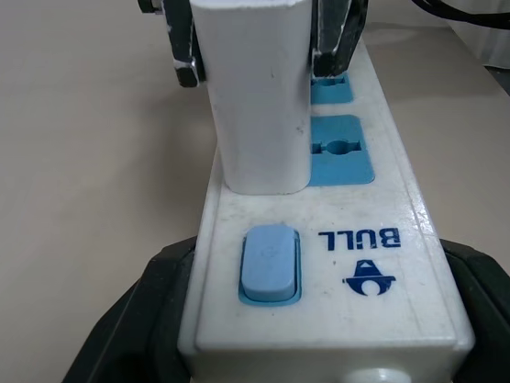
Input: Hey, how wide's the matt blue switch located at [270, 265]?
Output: About 1.2 cm across.
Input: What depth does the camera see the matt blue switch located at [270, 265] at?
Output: About 7.4 cm from the camera.
